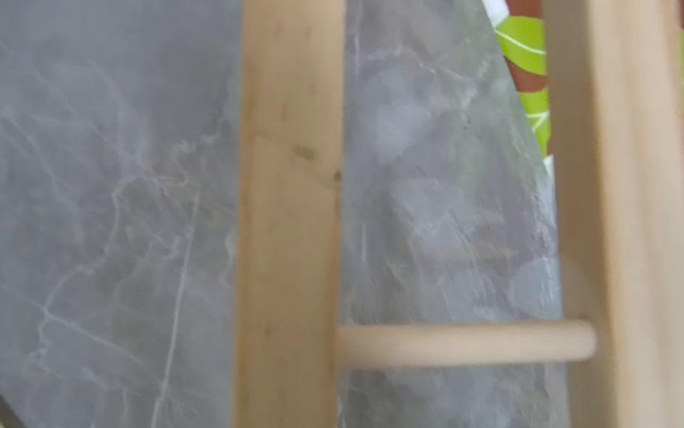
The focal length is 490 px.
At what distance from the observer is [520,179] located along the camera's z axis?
390mm

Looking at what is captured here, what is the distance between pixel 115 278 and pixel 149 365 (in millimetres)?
32

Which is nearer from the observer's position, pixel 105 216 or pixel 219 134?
pixel 105 216

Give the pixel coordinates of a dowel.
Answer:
(460, 342)

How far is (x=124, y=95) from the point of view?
0.611 feet

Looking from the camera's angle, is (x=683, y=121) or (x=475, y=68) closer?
(x=683, y=121)

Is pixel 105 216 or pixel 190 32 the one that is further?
pixel 190 32

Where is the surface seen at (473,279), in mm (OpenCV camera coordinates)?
(79, 40, 321)

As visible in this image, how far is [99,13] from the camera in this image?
0.187m

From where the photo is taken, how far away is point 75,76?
0.175 metres

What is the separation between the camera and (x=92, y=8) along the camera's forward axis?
186 mm

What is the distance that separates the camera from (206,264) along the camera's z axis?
19.4 centimetres

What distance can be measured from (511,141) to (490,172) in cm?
4.1

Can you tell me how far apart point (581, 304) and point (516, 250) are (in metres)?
0.287

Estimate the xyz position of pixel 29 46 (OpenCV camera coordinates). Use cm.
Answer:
(-10.9, -5.4, 16.6)

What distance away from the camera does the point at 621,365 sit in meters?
0.083

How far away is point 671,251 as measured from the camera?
88mm

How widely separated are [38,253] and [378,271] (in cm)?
16.4
